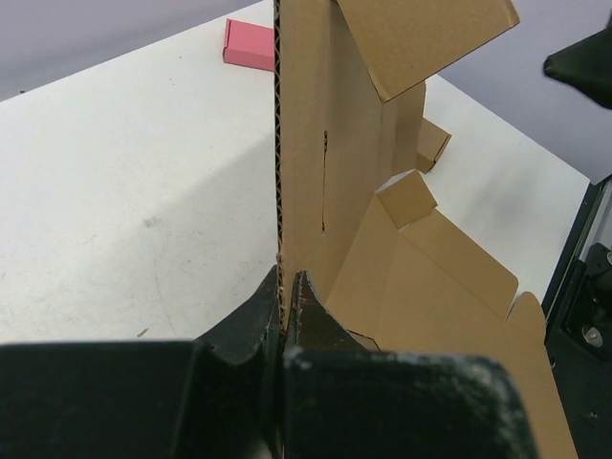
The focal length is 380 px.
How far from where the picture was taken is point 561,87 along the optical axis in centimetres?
67.6

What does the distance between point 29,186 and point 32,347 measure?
48.6 centimetres

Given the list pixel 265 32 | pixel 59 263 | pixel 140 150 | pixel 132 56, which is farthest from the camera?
pixel 265 32

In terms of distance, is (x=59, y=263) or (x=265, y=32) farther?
(x=265, y=32)

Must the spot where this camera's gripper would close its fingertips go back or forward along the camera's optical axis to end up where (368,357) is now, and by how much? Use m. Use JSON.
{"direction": "back", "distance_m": 0.117}

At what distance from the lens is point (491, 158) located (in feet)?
2.13

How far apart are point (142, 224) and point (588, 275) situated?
0.62 meters

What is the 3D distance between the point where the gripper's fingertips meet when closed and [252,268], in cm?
29.4

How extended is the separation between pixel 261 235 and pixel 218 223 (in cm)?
5.4

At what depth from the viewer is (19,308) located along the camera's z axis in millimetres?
357

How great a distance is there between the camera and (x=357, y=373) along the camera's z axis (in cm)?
3.2

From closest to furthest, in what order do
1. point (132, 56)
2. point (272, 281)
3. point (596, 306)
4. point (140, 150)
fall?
point (272, 281) → point (140, 150) → point (596, 306) → point (132, 56)

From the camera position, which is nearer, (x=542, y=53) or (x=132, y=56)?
(x=132, y=56)

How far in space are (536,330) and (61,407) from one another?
0.56 metres

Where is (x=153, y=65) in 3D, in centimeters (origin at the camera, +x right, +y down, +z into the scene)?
(-22.8, -25.5, 56.6)

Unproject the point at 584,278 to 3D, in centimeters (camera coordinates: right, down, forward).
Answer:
(41.5, 6.6, 54.9)

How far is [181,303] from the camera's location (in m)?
0.40

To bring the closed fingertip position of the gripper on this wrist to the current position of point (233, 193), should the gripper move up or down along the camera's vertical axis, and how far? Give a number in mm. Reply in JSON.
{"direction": "up", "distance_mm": 69}

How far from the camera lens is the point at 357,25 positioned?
15.8 centimetres

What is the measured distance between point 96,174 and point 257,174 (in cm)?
19.7

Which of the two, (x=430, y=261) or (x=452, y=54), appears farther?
(x=430, y=261)

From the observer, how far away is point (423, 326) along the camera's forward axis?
39.7 cm

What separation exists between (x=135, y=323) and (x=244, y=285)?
118 mm

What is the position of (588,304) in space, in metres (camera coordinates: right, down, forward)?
(0.398, 0.099, 0.520)

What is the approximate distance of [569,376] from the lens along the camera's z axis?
46.2 cm

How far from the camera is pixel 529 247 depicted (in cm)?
56.3

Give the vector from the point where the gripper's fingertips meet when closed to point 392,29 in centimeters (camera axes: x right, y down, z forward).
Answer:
(4.1, -10.0, 0.2)
